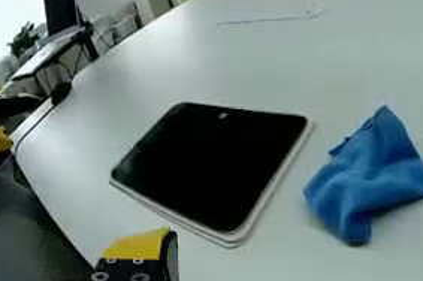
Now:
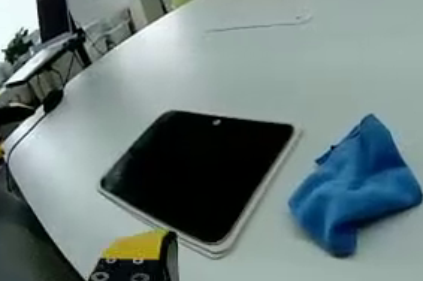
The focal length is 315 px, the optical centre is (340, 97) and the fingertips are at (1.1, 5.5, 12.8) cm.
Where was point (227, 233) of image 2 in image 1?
[242, 223]
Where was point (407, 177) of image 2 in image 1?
[420, 168]
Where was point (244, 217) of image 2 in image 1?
[259, 207]
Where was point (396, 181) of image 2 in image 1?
[410, 172]
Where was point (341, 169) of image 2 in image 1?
[355, 160]
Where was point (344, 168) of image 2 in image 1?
[358, 159]
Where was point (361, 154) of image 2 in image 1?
[375, 145]
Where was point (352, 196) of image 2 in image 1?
[367, 186]
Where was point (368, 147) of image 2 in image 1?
[382, 138]
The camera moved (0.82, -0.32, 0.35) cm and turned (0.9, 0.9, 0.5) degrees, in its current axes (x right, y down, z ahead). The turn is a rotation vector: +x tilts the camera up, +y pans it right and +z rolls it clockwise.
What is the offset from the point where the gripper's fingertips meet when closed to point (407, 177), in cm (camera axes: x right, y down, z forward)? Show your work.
Match in image 1: (420, 168)
Lens distortion: small
Without the rotation = (420, 168) rotated by (-0.9, -0.9, -0.5) degrees = (416, 172)
Shift in x = 416 - 407 = 9 px, too small to triangulate
Depth: about 24.1 cm
Right of the camera: about 5.3 cm
Down from the camera: about 6.4 cm
Offset = (right, down, depth) - fingertips = (5.3, 6.4, 24.1) - (1.1, 5.5, 12.8) = (4.2, 0.9, 11.3) cm
Would the fingertips close on that exact spot? no
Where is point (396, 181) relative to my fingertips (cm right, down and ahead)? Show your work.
Match in image 1: (410, 172)
Lens distortion: small
Without the rotation = (410, 172) rotated by (-0.9, -0.9, -0.5) degrees = (406, 176)
Shift in x = 406 - 396 = 10 px
Pixels from centre = 406 - 340 = 66 px
Depth = (focal length * move right - pixels from centre * move ahead) / shift = (315 * 0.82 - 66 * 0.35) / 10 = (258.3 - 23.1) / 10 = 235.2 / 10 = 23.5 cm
Right of the camera: about 4.4 cm
Down from the camera: about 6.5 cm
Offset = (right, down, depth) - fingertips = (4.4, 6.5, 23.5) - (1.1, 5.5, 12.8) = (3.3, 1.0, 10.7) cm
Would the fingertips close on that exact spot? no
